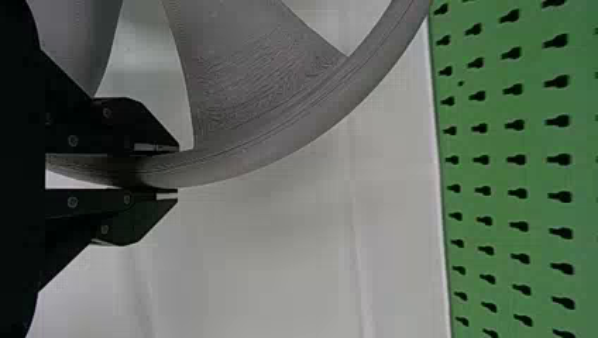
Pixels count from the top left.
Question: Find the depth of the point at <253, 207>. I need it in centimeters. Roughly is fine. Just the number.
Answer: 36

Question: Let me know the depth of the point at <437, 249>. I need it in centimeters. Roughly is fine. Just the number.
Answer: 56

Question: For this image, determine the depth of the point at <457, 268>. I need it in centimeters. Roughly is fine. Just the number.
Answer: 55

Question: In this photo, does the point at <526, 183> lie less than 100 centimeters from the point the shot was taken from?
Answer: yes

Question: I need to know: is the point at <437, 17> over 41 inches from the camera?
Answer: no

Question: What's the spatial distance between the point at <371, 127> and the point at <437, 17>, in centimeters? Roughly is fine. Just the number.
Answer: 23

